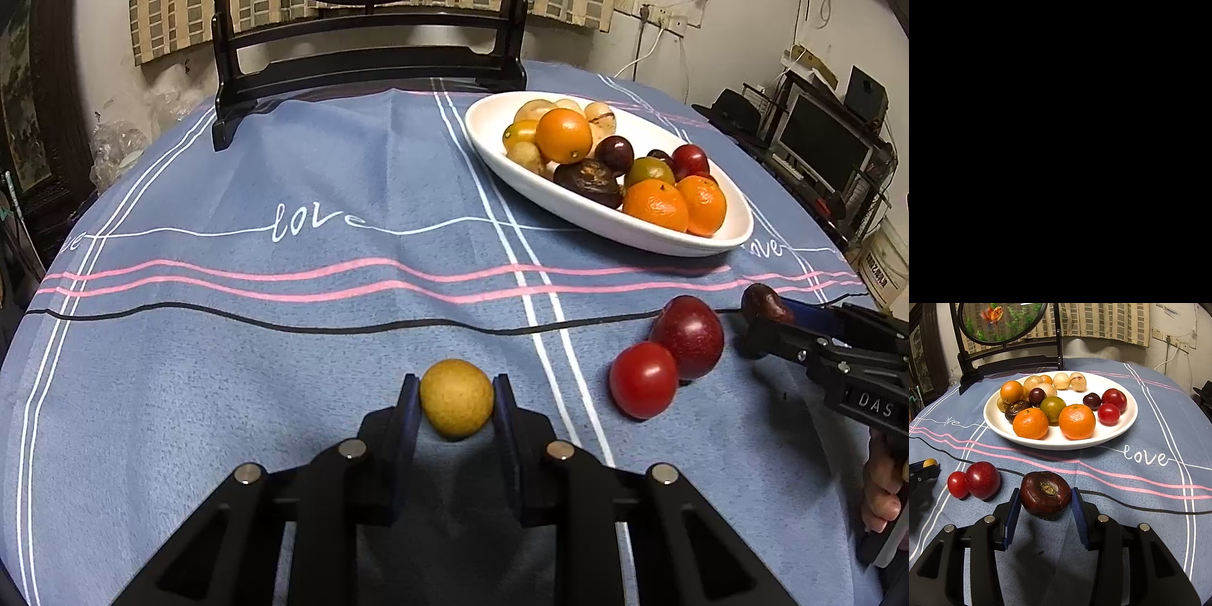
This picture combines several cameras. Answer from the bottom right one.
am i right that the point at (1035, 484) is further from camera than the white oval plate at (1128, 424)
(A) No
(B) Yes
(A) No
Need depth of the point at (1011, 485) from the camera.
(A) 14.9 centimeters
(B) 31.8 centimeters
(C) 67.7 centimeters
(A) 14.9 centimeters
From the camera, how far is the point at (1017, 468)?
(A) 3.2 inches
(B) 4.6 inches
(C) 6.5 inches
(C) 6.5 inches
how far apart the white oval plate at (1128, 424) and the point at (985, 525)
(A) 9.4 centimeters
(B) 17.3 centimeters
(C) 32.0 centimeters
(B) 17.3 centimeters
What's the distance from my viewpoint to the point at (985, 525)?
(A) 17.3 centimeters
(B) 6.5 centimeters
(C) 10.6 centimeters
(B) 6.5 centimeters
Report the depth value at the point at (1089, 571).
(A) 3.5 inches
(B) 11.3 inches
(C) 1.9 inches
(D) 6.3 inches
(A) 3.5 inches
